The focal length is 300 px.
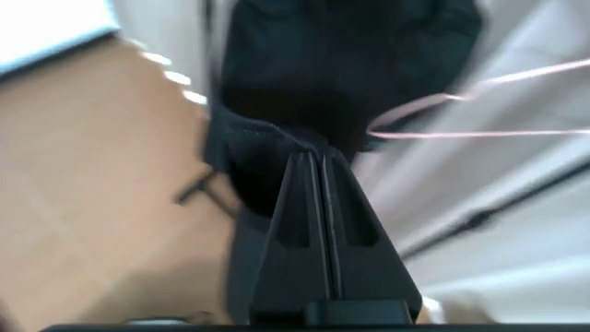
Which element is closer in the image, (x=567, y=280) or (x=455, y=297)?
(x=567, y=280)

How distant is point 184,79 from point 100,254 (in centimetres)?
90.4

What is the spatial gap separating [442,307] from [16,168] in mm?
1860

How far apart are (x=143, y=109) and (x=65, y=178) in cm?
47.7

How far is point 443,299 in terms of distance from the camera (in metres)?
1.200

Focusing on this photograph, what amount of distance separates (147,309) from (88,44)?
1458 millimetres

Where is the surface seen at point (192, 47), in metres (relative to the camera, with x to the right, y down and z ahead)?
(-0.443, -0.514, 1.275)

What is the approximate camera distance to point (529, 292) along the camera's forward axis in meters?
0.861

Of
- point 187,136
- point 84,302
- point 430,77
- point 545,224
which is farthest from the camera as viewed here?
point 187,136

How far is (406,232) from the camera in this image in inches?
40.05

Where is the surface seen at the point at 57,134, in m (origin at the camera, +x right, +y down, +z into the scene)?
(-1.087, -0.152, 1.347)

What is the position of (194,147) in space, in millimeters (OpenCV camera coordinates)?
(-500, -100, 1476)

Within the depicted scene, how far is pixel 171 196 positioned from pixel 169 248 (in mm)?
230

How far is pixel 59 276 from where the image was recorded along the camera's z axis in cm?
107.9

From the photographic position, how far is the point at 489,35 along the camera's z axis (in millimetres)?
526

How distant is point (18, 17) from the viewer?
4.376ft

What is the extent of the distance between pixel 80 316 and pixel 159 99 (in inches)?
40.78

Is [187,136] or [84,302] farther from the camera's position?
[187,136]

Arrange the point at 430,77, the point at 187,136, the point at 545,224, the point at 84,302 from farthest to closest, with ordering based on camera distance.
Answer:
the point at 187,136, the point at 84,302, the point at 545,224, the point at 430,77

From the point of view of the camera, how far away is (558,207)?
26.81 inches

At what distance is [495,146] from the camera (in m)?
0.666

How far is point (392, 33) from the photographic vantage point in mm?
499

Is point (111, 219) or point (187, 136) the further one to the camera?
point (187, 136)
